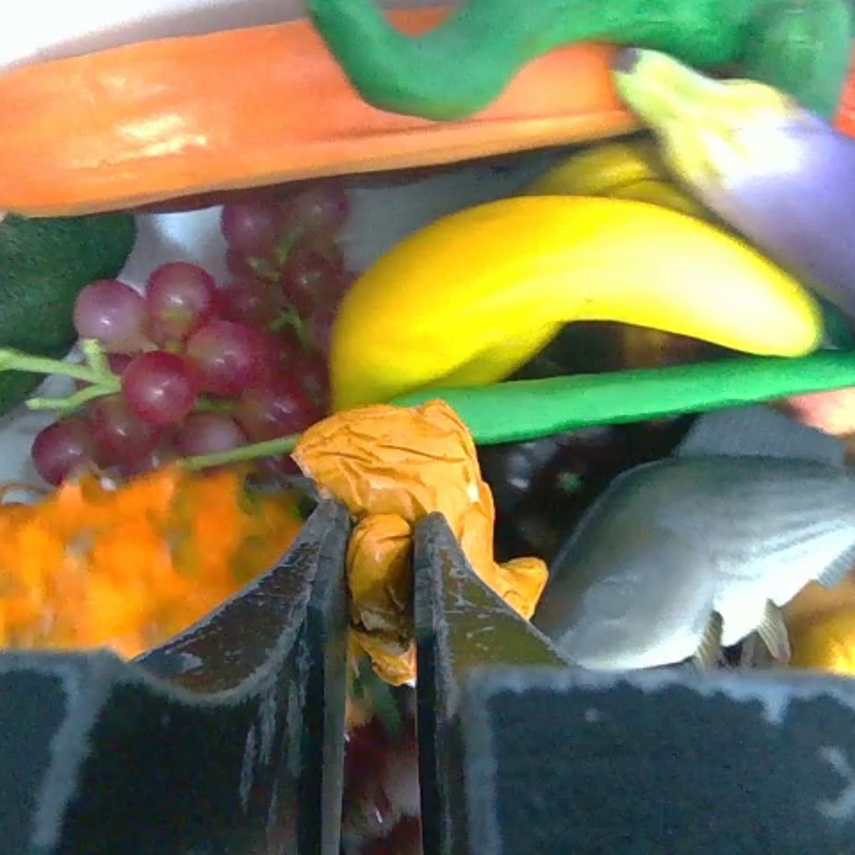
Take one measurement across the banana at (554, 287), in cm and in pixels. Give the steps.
Physical span ~ 12.2 cm
Endpoints: (337, 313), (772, 262)
Apparent span = sqrt((772 - 337)**2 + (313 - 262)**2) = 438 px
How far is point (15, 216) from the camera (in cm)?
17.1
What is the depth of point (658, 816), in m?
0.031
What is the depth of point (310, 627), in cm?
8.9
